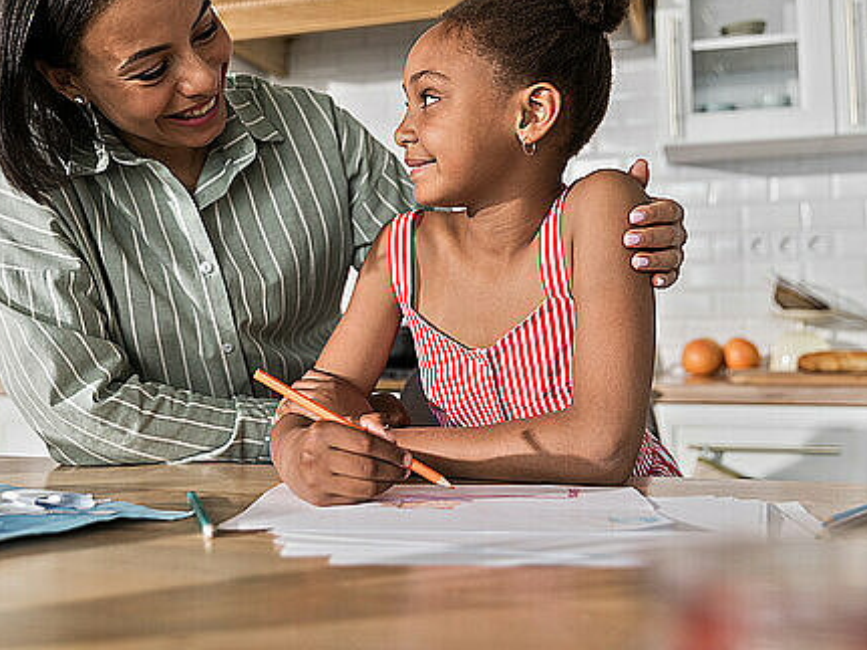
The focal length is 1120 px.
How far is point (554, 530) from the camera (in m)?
0.675
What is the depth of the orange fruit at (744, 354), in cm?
269.3
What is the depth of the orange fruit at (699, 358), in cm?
268.6
